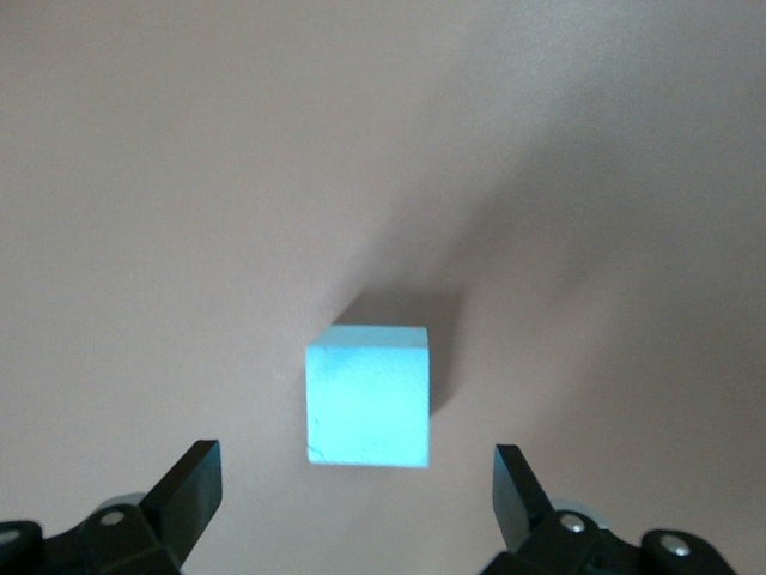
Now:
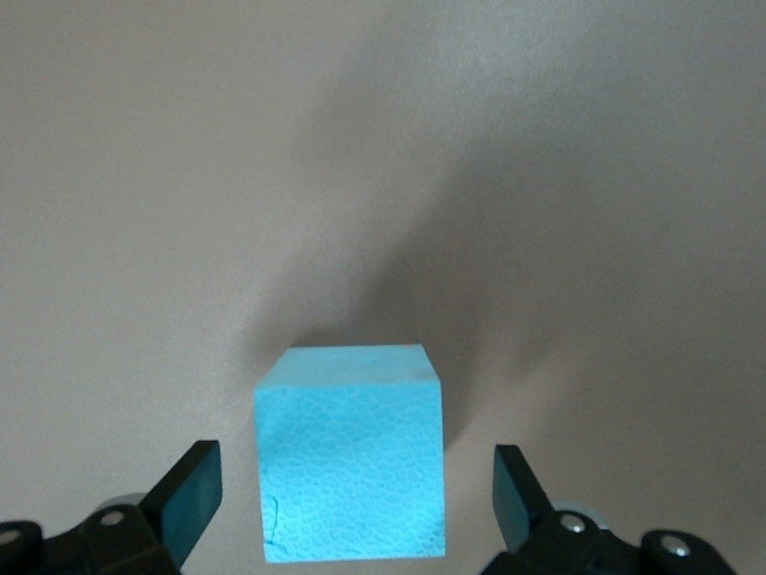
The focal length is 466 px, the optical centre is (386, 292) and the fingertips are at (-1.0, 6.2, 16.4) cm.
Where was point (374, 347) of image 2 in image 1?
[391, 327]
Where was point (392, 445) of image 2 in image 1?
[394, 389]
